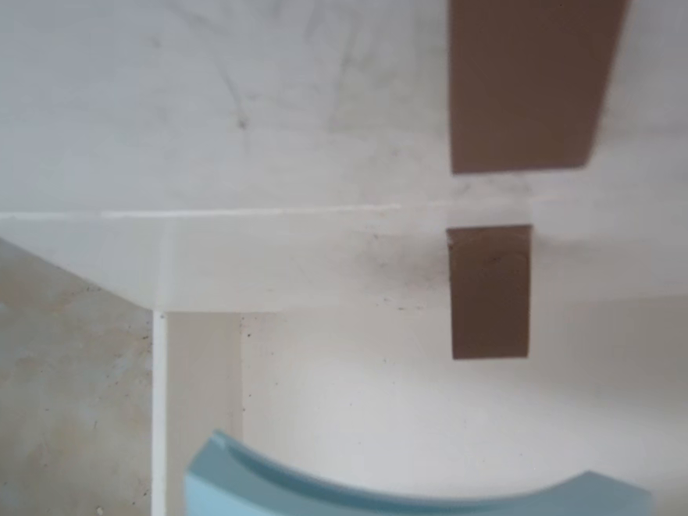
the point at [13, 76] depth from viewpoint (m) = 0.09
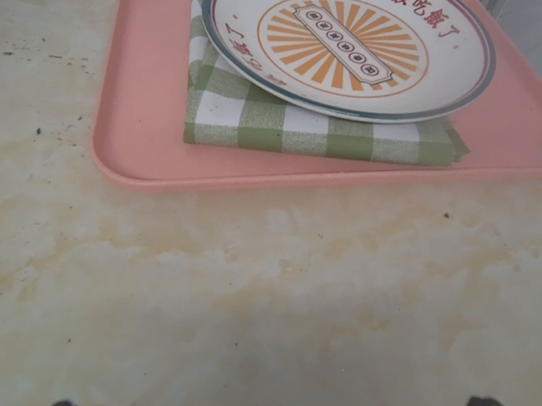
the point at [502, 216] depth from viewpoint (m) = 0.22
